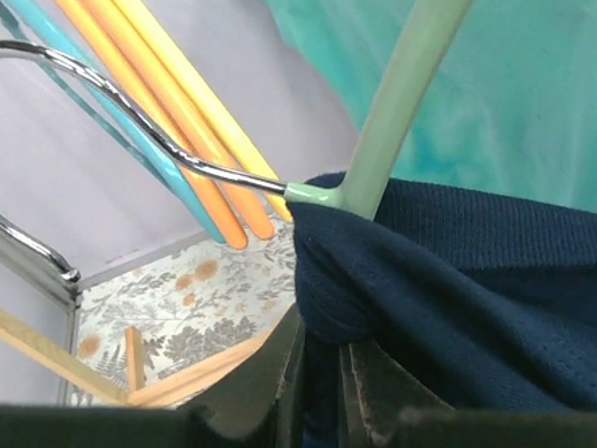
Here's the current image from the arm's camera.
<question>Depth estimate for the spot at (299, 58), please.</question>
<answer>0.729 m</answer>
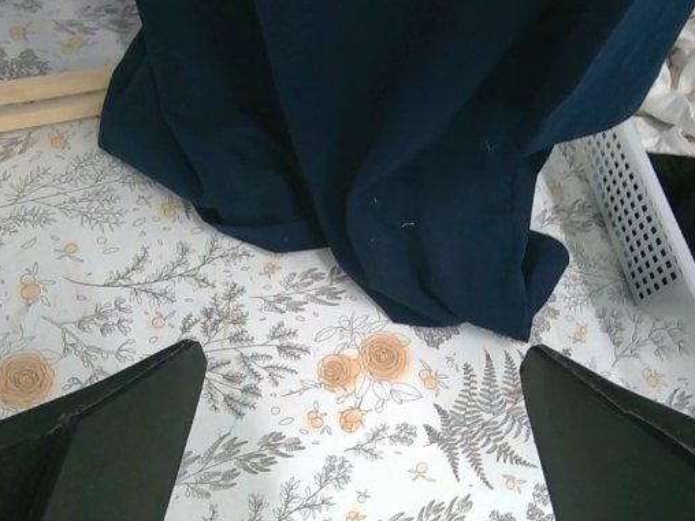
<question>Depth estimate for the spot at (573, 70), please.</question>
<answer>0.232 m</answer>
